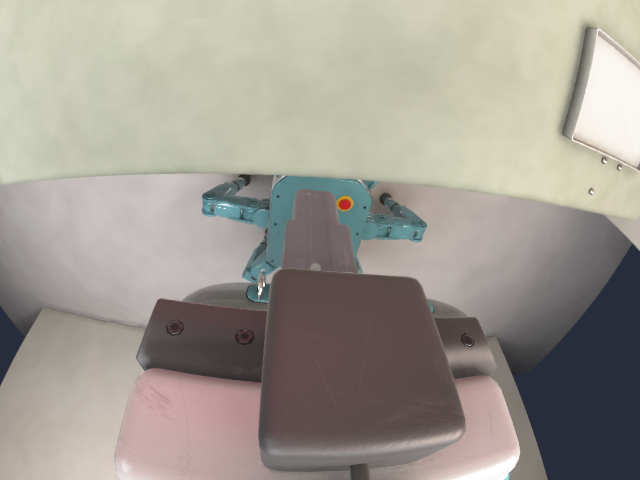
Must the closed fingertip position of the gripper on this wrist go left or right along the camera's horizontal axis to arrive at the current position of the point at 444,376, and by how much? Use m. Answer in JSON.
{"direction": "right", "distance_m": 0.024}

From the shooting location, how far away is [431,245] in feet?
4.067

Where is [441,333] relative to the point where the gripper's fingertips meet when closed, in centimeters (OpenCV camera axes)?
(3.8, 4.1, -8.3)

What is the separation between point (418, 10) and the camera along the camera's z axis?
0.187 meters

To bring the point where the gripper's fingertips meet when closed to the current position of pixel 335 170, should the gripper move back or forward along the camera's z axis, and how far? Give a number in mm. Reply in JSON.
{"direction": "forward", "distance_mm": 125}

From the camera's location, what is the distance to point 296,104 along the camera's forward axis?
24.1 cm

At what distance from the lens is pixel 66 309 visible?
153.6 centimetres

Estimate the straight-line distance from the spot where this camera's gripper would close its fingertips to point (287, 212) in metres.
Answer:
0.666

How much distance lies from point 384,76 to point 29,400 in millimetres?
2266

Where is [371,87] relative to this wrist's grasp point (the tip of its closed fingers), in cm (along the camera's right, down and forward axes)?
(4.9, -11.9, 7.5)

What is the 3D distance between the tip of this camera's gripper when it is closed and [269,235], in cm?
71.9

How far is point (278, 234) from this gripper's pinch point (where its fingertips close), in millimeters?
712

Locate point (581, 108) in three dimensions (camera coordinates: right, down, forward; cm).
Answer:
(28.4, -14.3, 20.7)

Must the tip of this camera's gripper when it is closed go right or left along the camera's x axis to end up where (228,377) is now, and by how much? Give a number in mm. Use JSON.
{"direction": "left", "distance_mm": 16}

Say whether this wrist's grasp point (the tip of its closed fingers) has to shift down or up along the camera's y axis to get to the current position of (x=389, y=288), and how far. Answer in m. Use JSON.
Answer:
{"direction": "down", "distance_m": 0.024}

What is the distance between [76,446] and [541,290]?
112.51 inches

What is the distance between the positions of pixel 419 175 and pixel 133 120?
11.71 inches

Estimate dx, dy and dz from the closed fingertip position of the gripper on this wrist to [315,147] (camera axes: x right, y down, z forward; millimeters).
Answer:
(0, -72, 109)

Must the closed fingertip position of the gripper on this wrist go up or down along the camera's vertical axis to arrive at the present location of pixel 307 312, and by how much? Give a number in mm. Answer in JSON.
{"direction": "down", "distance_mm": 27}

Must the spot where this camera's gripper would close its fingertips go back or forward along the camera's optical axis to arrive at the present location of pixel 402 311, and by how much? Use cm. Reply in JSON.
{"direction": "back", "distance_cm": 10.6}
